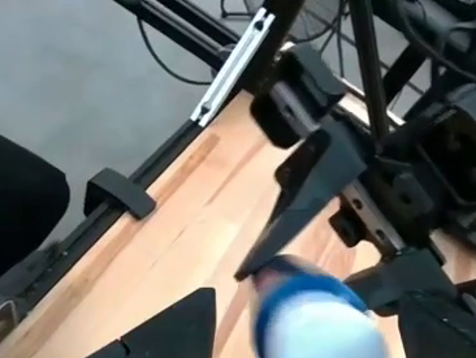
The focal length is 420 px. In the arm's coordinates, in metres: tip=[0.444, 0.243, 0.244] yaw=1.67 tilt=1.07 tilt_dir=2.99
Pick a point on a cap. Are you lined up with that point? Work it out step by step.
Cap: pixel (307, 339)
Where the gripper would land if it went straight down: (309, 305)
Error right in the image ~ -0.006 m
Error up in the image ~ -0.013 m
Image right, in the arm's axes = (cos(yaw), sin(yaw)) = (cos(1.67), sin(1.67)) = (-0.099, 0.995)
Image up, in the arm's axes = (-sin(yaw), cos(yaw)) = (-0.995, -0.099)
Move = error right * image right + error up * image up = -0.006 * (-0.099, 0.995) + (-0.013) * (-0.995, -0.099) = (0.014, -0.005) m
New position = tip + move = (0.444, 0.243) + (0.014, -0.005) = (0.458, 0.238) m
Distance to move = sqrt(0.014**2 + (-0.005)**2) = 0.015 m
Lined up (within 0.02 m)? 0.015 < 0.02, so yes
